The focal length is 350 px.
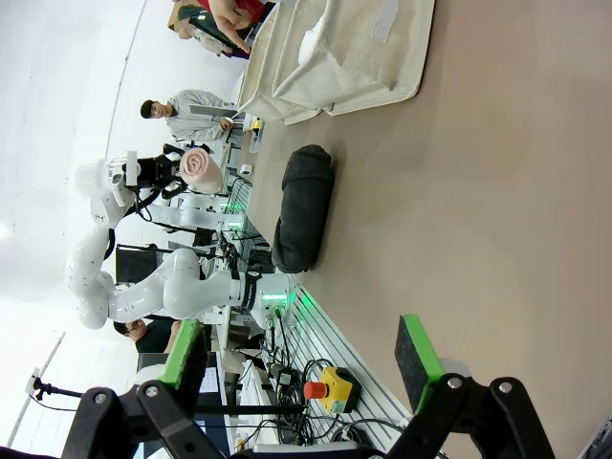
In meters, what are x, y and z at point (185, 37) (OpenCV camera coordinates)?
(-1.746, -2.850, 4.185)

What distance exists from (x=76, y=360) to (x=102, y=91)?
360.4cm

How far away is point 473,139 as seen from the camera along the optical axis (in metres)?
0.284

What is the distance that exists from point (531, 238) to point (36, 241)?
5486 mm

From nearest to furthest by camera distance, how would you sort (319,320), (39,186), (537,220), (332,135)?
(537,220) < (332,135) < (319,320) < (39,186)

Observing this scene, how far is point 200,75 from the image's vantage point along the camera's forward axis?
181.36 inches

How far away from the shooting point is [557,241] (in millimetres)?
196

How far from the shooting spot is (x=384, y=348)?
372 millimetres

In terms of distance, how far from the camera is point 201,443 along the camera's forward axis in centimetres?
8.0

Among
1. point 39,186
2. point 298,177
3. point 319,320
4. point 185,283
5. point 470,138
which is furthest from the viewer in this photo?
point 39,186

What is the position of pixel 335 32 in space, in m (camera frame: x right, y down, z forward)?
(0.030, -0.214, 0.319)

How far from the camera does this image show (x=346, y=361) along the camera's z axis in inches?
28.47

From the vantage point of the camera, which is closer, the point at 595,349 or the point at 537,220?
the point at 595,349

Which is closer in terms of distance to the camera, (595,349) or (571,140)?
(595,349)

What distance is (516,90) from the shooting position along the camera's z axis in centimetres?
23.5

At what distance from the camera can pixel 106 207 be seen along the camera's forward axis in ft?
2.467

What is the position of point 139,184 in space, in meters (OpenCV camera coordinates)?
(-0.382, -0.120, 0.720)

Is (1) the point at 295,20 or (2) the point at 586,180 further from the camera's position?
(1) the point at 295,20

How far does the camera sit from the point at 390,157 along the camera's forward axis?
416 mm

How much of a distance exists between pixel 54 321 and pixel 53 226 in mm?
1347

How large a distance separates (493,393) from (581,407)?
14.3 centimetres

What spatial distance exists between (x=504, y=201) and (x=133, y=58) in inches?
210.37

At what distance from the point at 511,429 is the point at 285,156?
2.781 feet
